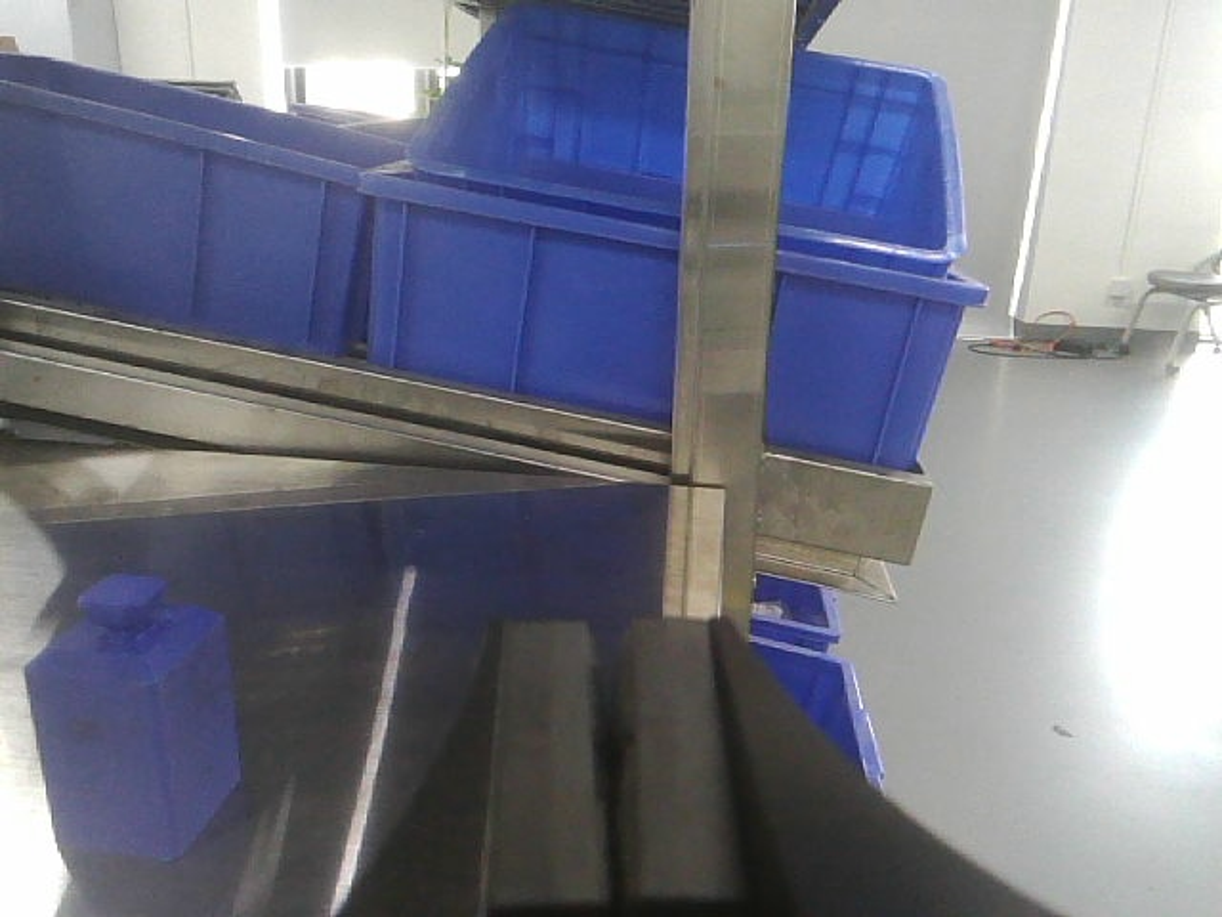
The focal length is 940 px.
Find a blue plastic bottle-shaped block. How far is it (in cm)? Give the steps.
Pixel: (134, 688)
Edge pixels: (114, 575), (154, 857)
Apparent span = sqrt((154 - 114)**2 + (857 - 575)**2) = 285 px
Real span ~ 9.5 cm
Distance = focal length * real span / apparent span = 940 * 9.5 / 285 = 31.3 cm
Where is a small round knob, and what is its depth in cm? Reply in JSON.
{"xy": [121, 602], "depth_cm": 30.3}
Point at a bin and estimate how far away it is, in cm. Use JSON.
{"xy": [167, 205], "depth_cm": 78.2}
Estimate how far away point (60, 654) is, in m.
0.302
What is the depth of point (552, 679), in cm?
10.0
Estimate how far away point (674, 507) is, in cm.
63.1
